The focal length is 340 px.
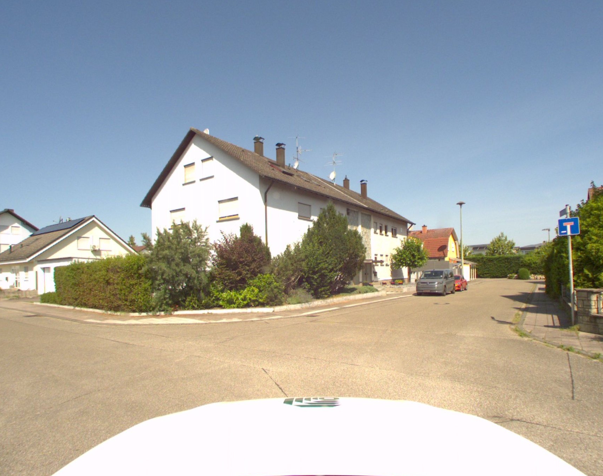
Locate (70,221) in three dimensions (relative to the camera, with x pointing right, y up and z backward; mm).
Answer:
(-26297, 1796, -39637)

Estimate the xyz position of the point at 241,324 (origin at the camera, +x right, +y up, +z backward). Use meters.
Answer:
(-1.96, -2.78, -10.98)

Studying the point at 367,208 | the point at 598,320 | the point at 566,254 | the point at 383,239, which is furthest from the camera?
the point at 383,239

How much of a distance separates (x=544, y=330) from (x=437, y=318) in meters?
3.17

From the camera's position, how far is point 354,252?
18855 millimetres

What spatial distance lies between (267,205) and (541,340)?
1388 centimetres

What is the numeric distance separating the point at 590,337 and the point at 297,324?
721cm

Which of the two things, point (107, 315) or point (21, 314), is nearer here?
point (107, 315)

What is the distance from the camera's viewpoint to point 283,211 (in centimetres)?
1962

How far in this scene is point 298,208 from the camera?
21.0 meters

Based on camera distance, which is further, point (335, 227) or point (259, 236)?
point (335, 227)

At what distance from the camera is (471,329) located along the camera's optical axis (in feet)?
28.8

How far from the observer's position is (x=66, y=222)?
3868 centimetres

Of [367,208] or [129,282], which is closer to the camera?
[129,282]

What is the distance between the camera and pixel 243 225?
1629cm

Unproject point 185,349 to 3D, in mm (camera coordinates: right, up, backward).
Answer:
(-2462, -2337, -7094)

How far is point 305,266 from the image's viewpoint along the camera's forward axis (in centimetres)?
1609

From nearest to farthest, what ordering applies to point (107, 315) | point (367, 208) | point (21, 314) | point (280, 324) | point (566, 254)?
1. point (280, 324)
2. point (566, 254)
3. point (107, 315)
4. point (21, 314)
5. point (367, 208)

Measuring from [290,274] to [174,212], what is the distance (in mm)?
11018

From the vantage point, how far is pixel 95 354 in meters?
6.84

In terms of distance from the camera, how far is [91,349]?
729 centimetres

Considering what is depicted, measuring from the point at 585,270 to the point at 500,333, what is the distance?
5074mm

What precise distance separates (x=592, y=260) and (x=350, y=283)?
40.2ft
